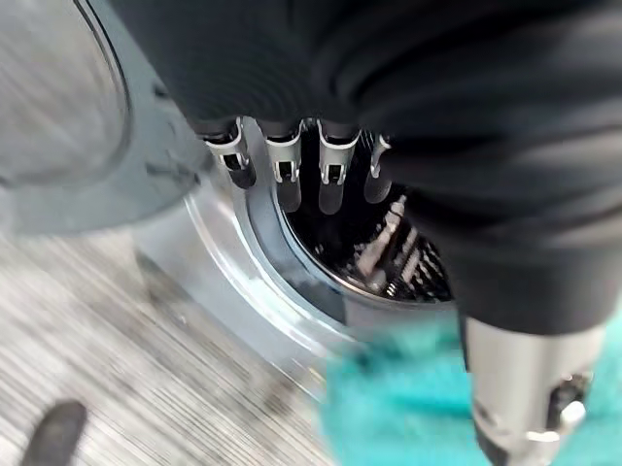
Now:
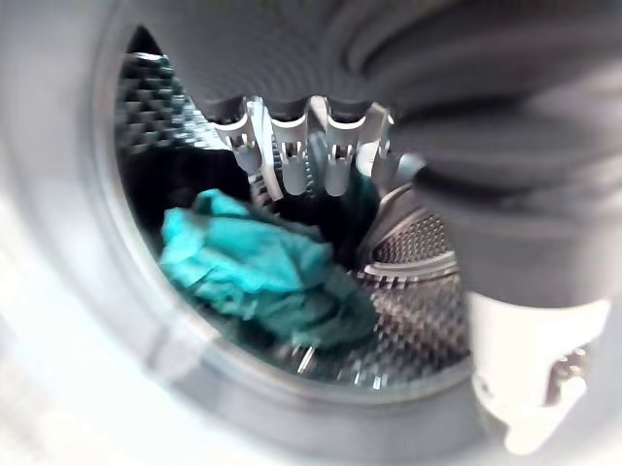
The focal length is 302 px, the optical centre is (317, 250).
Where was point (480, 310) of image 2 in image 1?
on the gripper
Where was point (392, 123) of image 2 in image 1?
on the gripper
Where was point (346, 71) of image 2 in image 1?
on the gripper
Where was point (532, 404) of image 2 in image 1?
on the gripper
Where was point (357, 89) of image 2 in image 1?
on the gripper
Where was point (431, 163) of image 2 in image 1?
on the gripper
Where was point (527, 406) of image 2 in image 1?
on the gripper
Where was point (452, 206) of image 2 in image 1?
on the gripper
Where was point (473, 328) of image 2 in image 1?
on the gripper
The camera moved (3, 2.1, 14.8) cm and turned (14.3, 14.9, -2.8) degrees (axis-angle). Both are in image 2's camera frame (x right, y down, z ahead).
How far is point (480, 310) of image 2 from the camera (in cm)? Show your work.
Match in image 1: it moves with the camera, so can't triangulate
Depth by eye ≈ 7.4 cm
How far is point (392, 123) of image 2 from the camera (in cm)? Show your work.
Match in image 1: it moves with the camera, so can't triangulate
Depth by eye ≈ 6.8 cm
